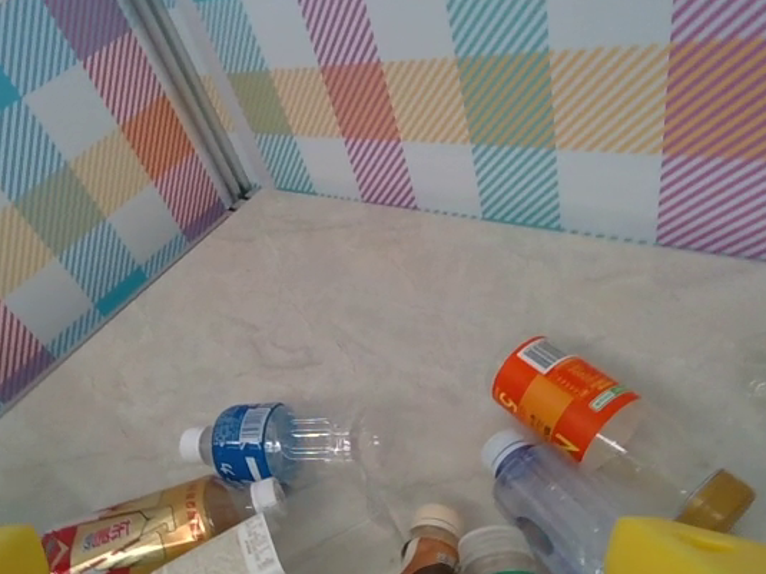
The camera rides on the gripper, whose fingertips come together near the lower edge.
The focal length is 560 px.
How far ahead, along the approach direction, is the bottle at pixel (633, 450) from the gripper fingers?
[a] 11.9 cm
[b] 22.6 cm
b
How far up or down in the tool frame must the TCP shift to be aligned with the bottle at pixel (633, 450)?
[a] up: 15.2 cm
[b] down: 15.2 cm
b
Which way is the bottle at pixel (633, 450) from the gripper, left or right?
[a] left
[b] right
b
